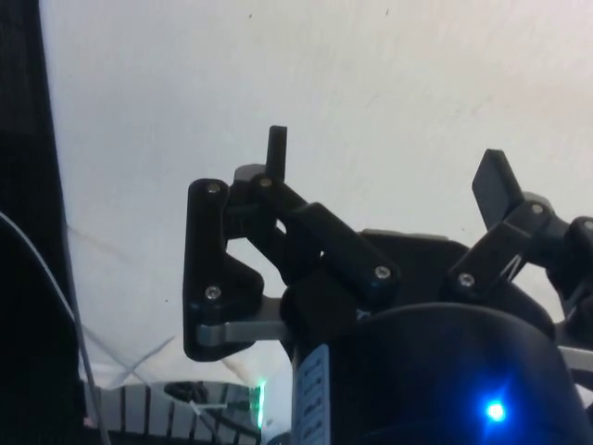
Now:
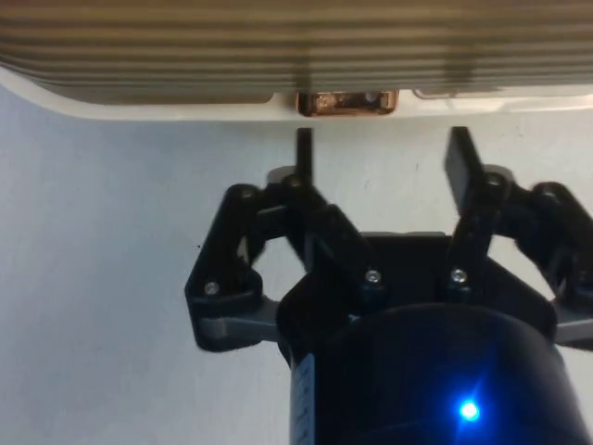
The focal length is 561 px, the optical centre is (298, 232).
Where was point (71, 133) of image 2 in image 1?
out of view
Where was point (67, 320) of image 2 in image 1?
[136, 81]
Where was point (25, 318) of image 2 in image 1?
[100, 78]
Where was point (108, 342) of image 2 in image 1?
[172, 103]
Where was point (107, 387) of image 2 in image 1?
[171, 142]
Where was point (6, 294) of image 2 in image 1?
[82, 55]
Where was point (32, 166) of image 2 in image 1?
out of view
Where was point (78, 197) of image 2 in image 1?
out of view
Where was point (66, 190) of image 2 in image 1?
out of view
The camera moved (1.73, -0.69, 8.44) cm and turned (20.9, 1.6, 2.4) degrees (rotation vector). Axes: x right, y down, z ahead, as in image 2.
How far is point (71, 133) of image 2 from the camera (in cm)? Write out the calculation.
Same point in image 1: out of view, so can't triangulate
Estimated depth ≈ 40.2 cm
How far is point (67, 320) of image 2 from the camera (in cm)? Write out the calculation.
Same point in image 1: (136, 81)
Lens distortion: small
Without the rotation = (136, 81) rotated by (-20.9, -1.6, -2.4) degrees = (122, 296)
Disparity in x = 122 - 67 = 55 px
Pixels from centre = 122 - 298 = -176 px
Depth = (focal length · move right - pixels from centre · move ahead) / disparity = (561 · 1.73 - (-176) · 8.44) / 55 = (970.53 - (-1485.44)) / 55 = 2455.97 / 55 = 44.7 cm
